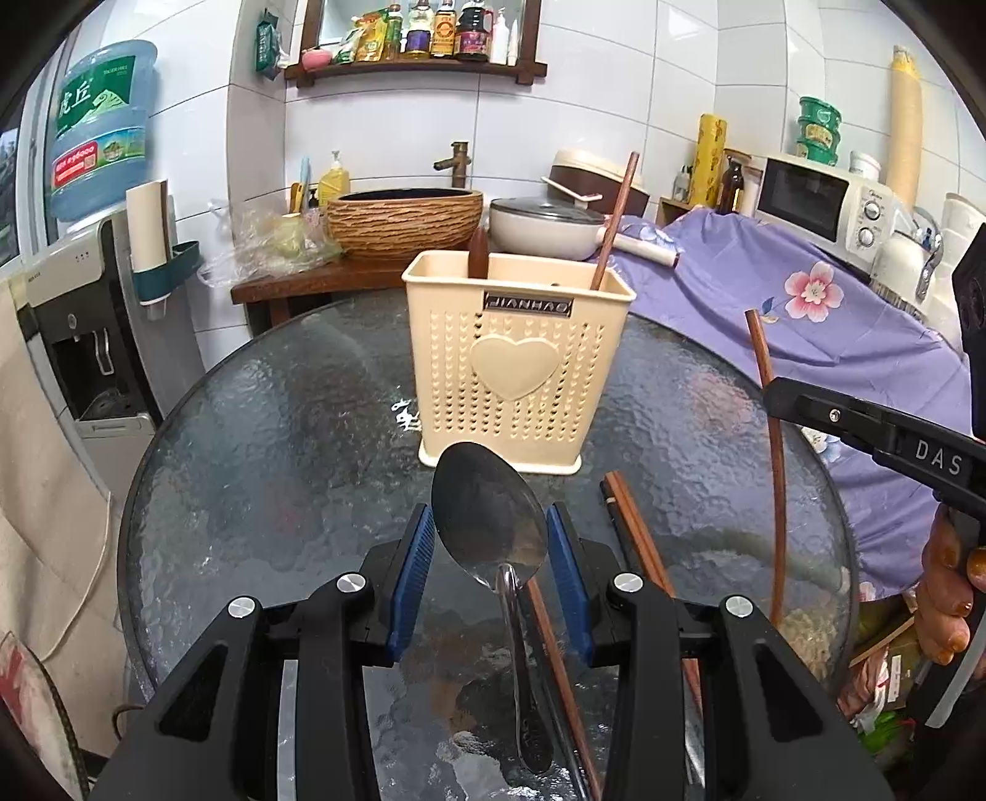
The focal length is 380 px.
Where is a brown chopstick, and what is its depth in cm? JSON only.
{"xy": [755, 326], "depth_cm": 14.9}
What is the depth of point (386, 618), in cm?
6.9
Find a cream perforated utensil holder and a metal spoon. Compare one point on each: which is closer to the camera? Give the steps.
Cream perforated utensil holder: pixel (515, 352), depth ~ 23.5 cm
Metal spoon: pixel (491, 524), depth ~ 11.5 cm
Depths: 11.5 < 23.5
Closer to the camera: metal spoon
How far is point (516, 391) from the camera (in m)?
0.255
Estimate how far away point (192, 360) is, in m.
0.727
